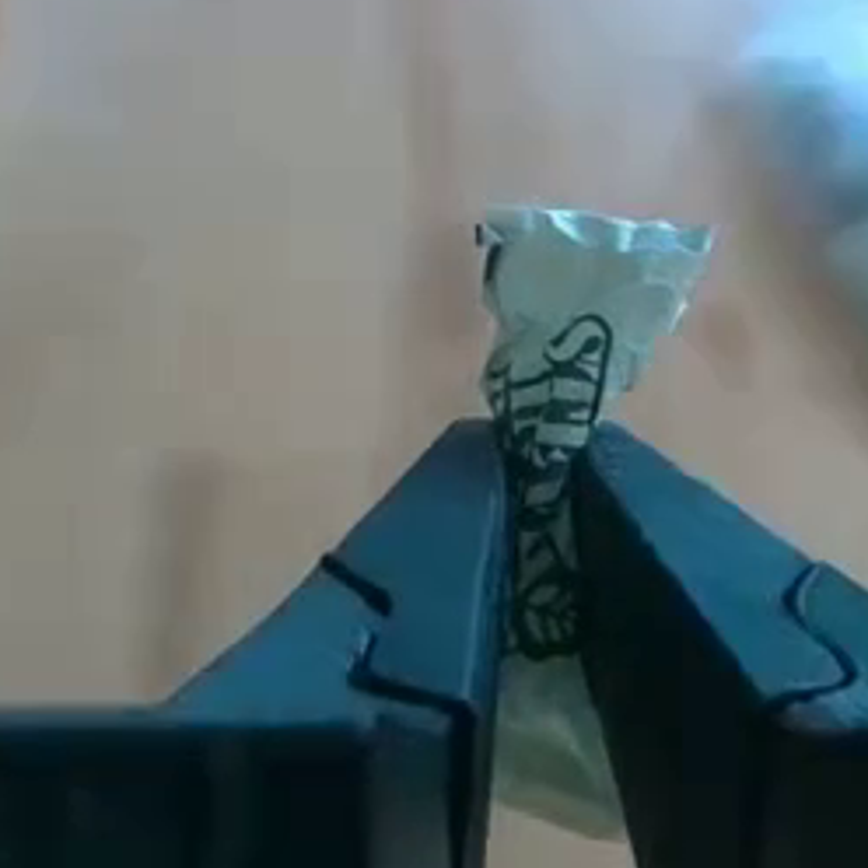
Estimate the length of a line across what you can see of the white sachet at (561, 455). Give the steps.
Physical span: about 5.4 cm
Opposite edges: (510, 798), (598, 217)
Span in pixels = sqrt((598 - 510)^2 + (798 - 217)^2) = 588 px
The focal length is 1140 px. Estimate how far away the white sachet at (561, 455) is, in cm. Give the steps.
Depth = focal length * physical span / span in pixels = 1140 * 5.4 / 588 = 10.5 cm
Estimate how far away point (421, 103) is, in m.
0.273
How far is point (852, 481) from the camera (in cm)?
25.5
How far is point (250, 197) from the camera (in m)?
0.240
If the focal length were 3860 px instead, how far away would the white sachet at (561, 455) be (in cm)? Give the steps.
Depth = focal length * physical span / span in pixels = 3860 * 5.4 / 588 = 35.4 cm
